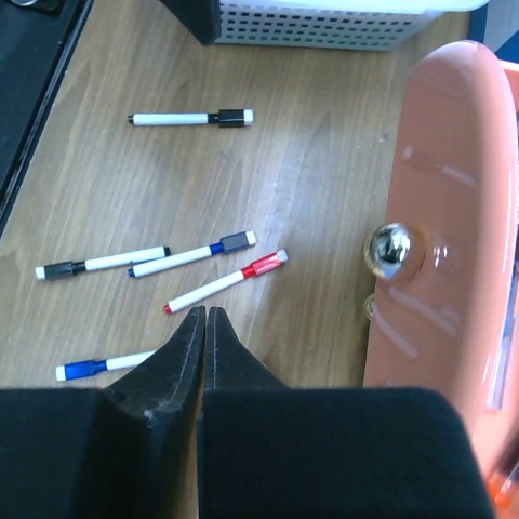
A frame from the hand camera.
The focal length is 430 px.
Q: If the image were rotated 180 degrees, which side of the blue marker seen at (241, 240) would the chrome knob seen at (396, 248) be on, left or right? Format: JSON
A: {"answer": "left"}
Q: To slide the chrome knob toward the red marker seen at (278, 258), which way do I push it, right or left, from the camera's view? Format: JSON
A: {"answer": "left"}
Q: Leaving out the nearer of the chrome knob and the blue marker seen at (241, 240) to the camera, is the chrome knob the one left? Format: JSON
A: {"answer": "no"}
